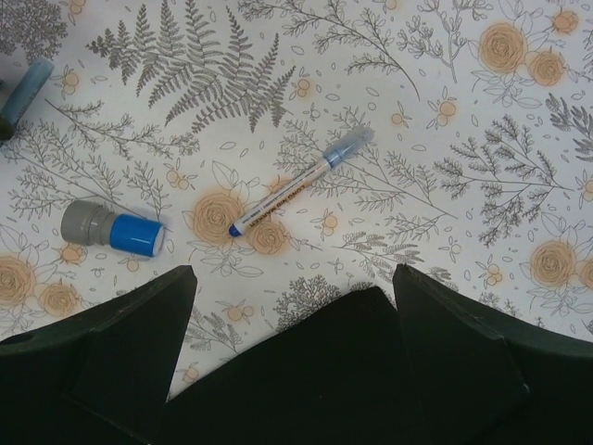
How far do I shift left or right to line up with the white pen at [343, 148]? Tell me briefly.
3.6cm right.
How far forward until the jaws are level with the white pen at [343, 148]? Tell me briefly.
Roughly 14.4cm ahead of the tips.
